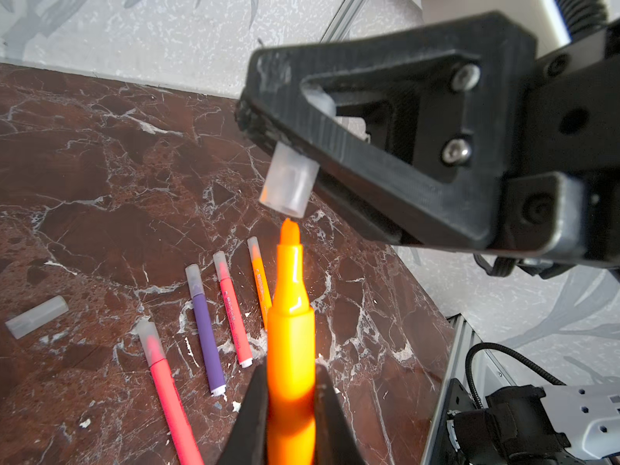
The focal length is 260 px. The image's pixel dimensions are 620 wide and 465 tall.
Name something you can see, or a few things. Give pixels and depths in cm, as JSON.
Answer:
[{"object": "short translucent greyish-white plastic cap", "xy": [289, 183], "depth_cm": 8.0}]

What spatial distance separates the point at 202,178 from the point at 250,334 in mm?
239

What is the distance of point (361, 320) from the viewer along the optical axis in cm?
45.7

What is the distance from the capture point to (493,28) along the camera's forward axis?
3.12 inches

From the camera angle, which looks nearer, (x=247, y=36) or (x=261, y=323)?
(x=261, y=323)

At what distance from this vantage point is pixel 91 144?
322 mm

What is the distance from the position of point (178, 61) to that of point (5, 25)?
0.776ft

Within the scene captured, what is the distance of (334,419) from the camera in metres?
0.064

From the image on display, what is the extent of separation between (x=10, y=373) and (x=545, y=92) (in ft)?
1.123

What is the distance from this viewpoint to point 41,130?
29.0 centimetres

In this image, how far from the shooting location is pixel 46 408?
186mm

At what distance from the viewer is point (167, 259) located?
305 mm

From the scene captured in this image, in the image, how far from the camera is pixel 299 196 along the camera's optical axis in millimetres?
81

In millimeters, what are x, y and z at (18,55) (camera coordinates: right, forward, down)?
(-409, 337, -231)

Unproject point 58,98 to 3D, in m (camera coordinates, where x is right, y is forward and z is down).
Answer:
(-0.338, 0.326, -0.168)

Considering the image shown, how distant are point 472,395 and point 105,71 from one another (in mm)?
848

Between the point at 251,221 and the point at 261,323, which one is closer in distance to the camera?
the point at 261,323
